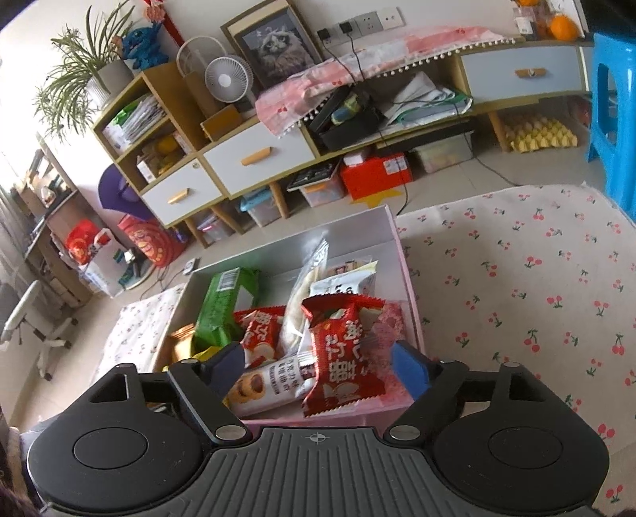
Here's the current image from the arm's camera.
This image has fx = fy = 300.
How far does the camera sit from the spot at (123, 80)? -> 32.6 inches.
Is the camera more than 5 inches away from the spot at (343, 317)? (Y/N) -> Y.
The spot at (152, 75) from the spot at (343, 317), distance? -> 43.8 inches.
